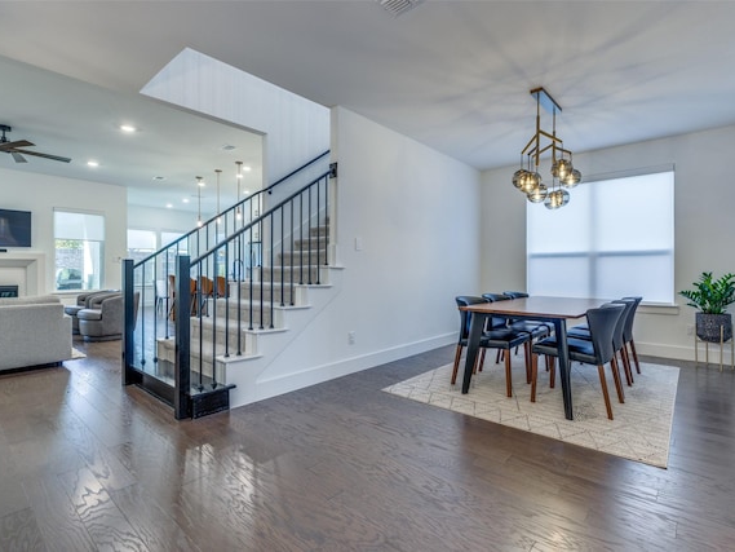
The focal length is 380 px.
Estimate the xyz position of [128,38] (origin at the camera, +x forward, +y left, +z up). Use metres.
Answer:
(2.63, 1.63, 1.63)

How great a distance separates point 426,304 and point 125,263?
344cm

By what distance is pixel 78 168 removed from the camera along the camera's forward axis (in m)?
7.03

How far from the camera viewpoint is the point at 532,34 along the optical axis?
8.34ft

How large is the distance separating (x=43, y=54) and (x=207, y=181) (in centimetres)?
513

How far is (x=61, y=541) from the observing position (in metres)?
1.53

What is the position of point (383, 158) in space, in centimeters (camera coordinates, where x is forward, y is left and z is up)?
(434, -18, 135)

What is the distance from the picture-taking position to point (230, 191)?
8.95m

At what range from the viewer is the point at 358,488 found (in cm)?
187

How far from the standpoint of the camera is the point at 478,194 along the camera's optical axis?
6172 mm

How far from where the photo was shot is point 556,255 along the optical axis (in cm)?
545

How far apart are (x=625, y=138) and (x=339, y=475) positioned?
509cm

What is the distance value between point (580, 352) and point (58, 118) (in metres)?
6.25

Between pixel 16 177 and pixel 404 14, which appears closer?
pixel 404 14

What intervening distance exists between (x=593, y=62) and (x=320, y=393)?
3471 millimetres

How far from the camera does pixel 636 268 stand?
481cm

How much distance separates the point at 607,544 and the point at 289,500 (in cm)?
134

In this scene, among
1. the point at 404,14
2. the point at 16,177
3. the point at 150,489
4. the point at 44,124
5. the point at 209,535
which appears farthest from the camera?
the point at 16,177

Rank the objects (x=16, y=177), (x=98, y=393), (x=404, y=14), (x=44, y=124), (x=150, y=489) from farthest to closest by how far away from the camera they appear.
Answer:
(x=16, y=177), (x=44, y=124), (x=98, y=393), (x=404, y=14), (x=150, y=489)

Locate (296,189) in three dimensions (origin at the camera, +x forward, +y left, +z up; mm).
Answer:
(4815, 893, 1096)

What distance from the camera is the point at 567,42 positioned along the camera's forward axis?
2617 millimetres

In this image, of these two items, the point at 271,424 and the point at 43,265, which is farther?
the point at 43,265
